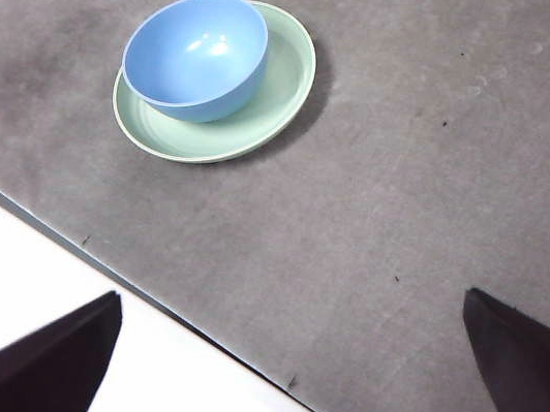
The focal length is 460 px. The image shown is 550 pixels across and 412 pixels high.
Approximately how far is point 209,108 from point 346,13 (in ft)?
0.642

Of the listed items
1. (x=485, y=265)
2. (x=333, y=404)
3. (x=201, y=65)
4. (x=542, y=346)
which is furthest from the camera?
(x=201, y=65)

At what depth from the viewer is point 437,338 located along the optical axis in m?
0.324

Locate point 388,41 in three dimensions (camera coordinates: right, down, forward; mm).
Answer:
(112, -163, 453)

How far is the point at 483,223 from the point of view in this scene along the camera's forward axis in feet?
1.160

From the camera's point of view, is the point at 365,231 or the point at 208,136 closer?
the point at 365,231

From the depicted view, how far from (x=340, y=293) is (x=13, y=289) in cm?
27.7

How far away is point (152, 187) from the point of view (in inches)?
16.90

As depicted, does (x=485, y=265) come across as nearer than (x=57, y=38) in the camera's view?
Yes

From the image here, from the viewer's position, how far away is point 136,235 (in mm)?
409

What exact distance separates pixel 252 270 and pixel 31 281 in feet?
0.635

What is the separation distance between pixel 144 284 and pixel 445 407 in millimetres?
241

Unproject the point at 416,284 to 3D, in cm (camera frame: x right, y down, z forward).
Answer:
(10.4, 5.8, 34.3)

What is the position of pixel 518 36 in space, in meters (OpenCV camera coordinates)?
(0.228, -0.159, 0.427)

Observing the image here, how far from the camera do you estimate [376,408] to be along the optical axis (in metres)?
0.312

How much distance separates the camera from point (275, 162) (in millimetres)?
415

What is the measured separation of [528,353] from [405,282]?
0.849 feet

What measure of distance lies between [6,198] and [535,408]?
48.0cm

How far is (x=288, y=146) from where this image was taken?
16.52 inches

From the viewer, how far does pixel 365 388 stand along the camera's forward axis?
1.046ft

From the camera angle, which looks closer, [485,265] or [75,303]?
[485,265]

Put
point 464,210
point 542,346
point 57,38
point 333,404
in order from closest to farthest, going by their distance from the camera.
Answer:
point 542,346 < point 333,404 < point 464,210 < point 57,38

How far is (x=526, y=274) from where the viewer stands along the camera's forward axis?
331 mm
